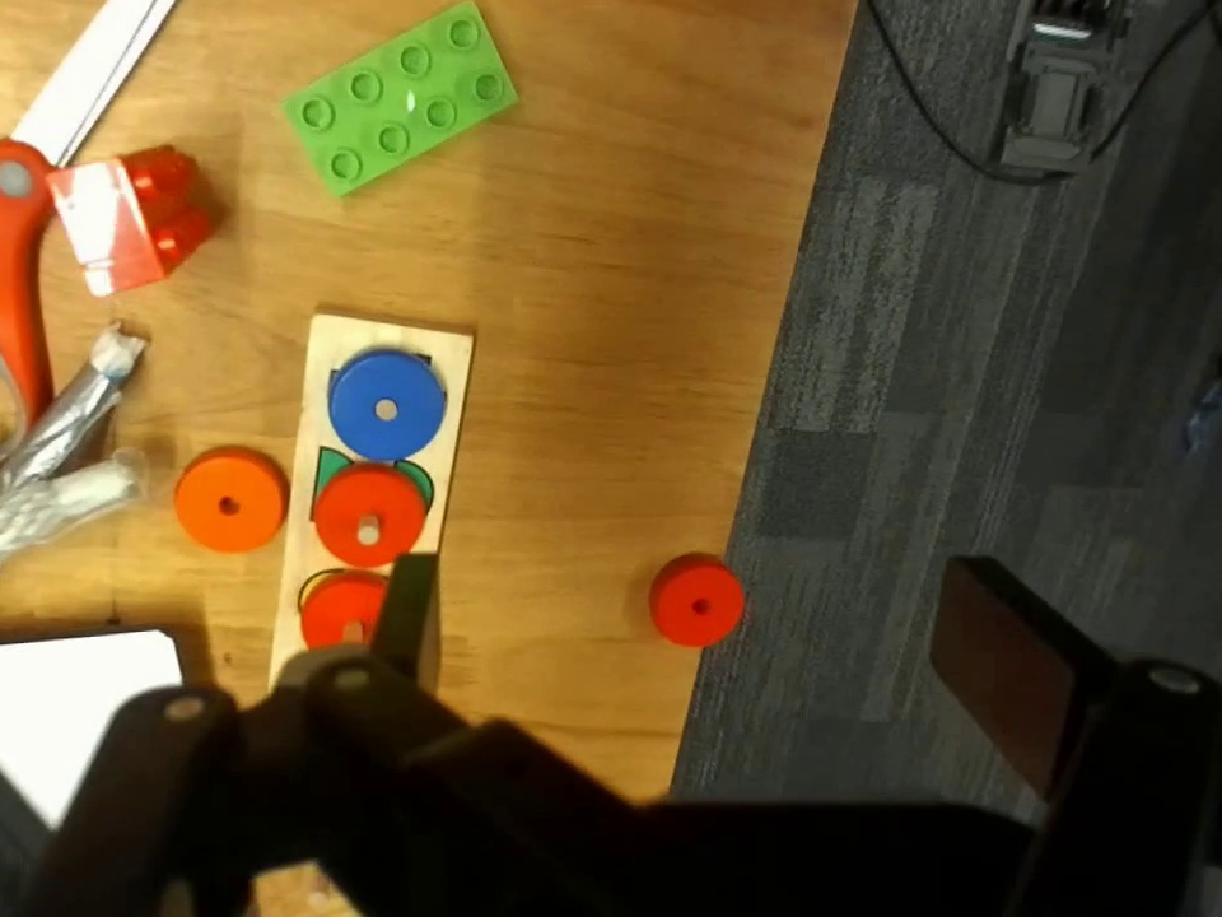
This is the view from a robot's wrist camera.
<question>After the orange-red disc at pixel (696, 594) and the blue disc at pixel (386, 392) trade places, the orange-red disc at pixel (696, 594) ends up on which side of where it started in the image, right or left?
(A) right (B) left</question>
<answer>(B)</answer>
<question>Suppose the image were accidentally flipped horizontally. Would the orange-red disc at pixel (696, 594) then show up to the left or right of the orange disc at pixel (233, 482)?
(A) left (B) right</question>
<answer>(A)</answer>
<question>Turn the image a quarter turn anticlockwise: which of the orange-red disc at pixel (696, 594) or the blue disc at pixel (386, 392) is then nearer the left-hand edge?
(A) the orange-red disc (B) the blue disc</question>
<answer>(B)</answer>
